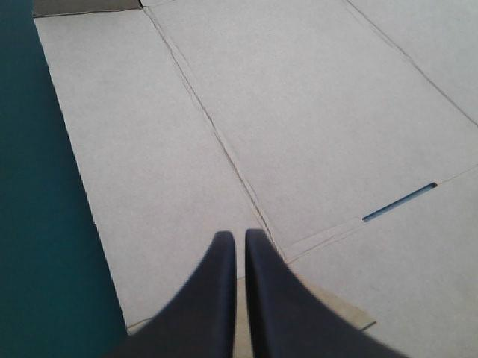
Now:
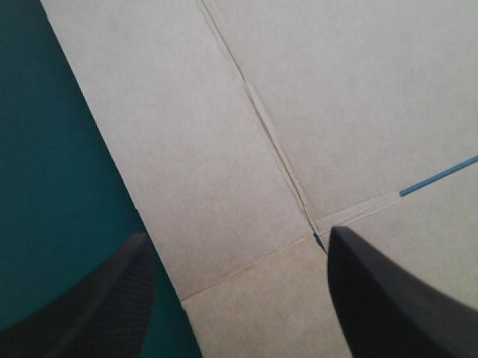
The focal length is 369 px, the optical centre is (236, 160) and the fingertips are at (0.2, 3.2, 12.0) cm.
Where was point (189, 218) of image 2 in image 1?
[150, 238]
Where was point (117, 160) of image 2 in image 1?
[85, 179]
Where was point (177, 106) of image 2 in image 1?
[151, 140]
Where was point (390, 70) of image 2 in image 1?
[340, 119]
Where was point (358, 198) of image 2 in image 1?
[324, 225]
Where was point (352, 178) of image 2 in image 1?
[316, 207]
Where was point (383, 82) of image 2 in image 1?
[334, 128]
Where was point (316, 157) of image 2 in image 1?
[280, 189]
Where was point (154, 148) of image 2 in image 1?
[124, 171]
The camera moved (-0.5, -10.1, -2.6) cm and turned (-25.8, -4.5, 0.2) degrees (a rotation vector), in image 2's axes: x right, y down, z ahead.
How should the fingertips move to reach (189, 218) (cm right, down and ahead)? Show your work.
Same point in image 1: (150, 238)
Lens distortion: small
Without the rotation = (150, 238) rotated by (25.8, 4.5, -0.2) degrees = (180, 69)
Parallax in y = 69 - 218 = -149 px
Pixels from centre = 69 - 160 = -91 px
Depth = (focal length * move down - pixels from centre * move ahead) / parallax = (369 * (-10.1) - (-91) * (-2.6)) / (-149) = (-3726.9 - 236.6) / (-149) = -3963.5 / (-149) = 26.6 cm
Right of the camera = (x - centre x) * depth / focal length = (189 - 236) * 26.6 / 369 = -3.4 cm
Down from the camera = (y - centre y) * depth / focal length = (218 - 160) * 26.6 / 369 = 4.2 cm
From the fingertips = (right, down, depth) - fingertips = (-3.4, 4.2, 26.6) - (0.2, 3.2, 12.0) = (-3.6, 1.0, 14.6) cm
Would closing now pinch that exact spot? no
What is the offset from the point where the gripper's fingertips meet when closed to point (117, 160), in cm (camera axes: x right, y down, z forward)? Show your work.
Same point in image 1: (85, 179)
Lens distortion: small
Without the rotation = (85, 179) rotated by (25.8, 4.5, -0.2) degrees = (107, 7)
Parallax in y = 7 - 160 = -153 px
Pixels from centre = 7 - 160 = -153 px
Depth = (focal length * move down - pixels from centre * move ahead) / parallax = (369 * (-10.1) - (-153) * (-2.6)) / (-153) = (-3726.9 - 397.8) / (-153) = -4124.7 / (-153) = 27.0 cm
Right of the camera = (x - centre x) * depth / focal length = (117 - 236) * 27.0 / 369 = -8.7 cm
Down from the camera = (y - centre y) * depth / focal length = (160 - 160) * 27.0 / 369 = 0.0 cm
From the fingertips = (right, down, depth) - fingertips = (-8.7, 0.0, 27.0) - (0.2, 3.2, 12.0) = (-8.9, -3.2, 15.0) cm
Would closing now pinch that exact spot? no
